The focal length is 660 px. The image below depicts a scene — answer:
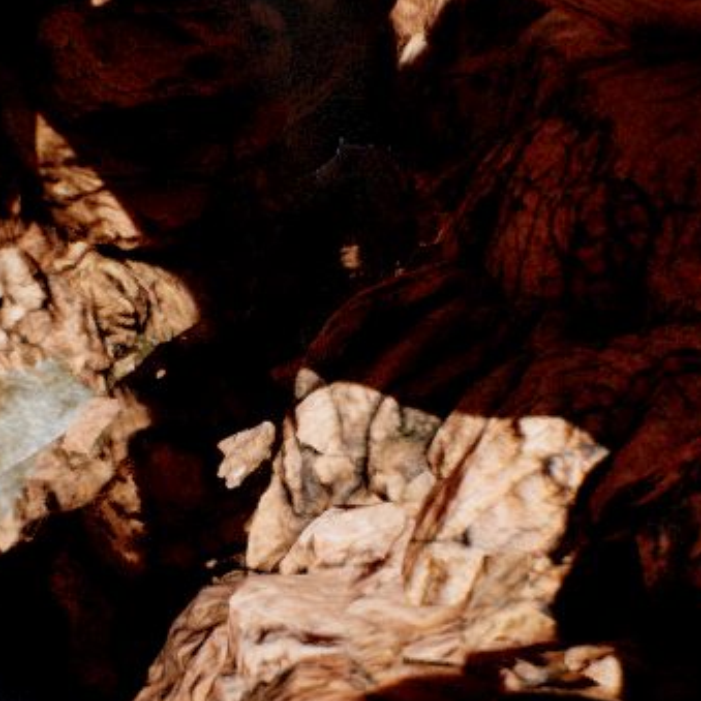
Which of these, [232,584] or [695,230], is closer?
[695,230]

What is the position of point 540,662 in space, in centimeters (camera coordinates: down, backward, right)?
(285, -593, 171)

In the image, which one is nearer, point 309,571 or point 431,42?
point 309,571

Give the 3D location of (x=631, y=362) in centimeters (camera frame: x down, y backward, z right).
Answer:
(23, -882, 343)

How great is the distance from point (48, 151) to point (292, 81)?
14733 millimetres

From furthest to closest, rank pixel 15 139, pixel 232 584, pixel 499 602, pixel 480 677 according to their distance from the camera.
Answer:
pixel 15 139
pixel 232 584
pixel 499 602
pixel 480 677

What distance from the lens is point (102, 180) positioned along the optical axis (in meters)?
28.4

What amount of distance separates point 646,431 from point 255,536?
7.33m

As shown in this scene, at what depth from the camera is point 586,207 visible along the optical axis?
34.7ft

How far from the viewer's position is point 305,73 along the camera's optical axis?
37.0 meters

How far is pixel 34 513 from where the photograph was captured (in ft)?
64.4

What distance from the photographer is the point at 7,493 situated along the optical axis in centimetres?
2102

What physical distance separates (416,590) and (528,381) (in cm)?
345

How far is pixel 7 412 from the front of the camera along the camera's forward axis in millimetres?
24523

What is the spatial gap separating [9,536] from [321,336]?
520 inches

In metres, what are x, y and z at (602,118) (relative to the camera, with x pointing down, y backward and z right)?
(-3.41, -11.29, 3.74)

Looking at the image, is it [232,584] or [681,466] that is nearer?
[681,466]

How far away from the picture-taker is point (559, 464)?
8.67 m

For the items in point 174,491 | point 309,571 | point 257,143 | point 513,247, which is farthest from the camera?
point 257,143

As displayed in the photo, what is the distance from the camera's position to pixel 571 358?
968 cm

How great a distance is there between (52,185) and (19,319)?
6.17m

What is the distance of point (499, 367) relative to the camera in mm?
10520

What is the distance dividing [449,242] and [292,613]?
333 inches
